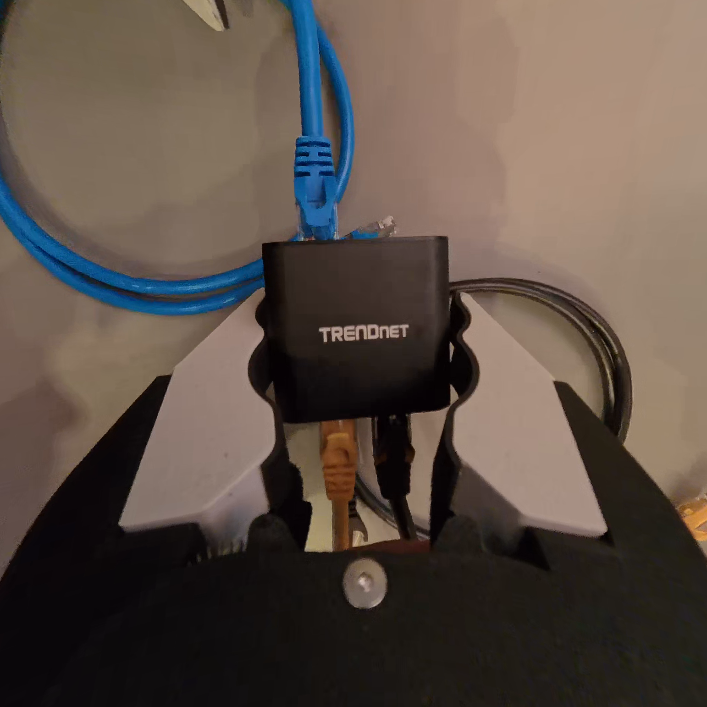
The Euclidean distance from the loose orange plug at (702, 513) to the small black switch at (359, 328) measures 21 cm.
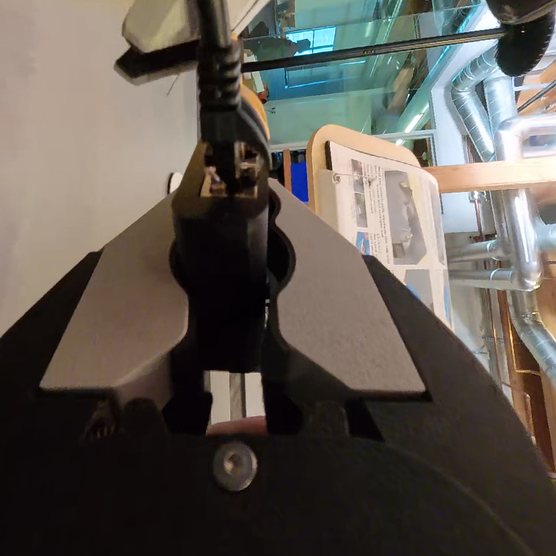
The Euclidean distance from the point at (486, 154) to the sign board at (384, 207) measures 375 cm.
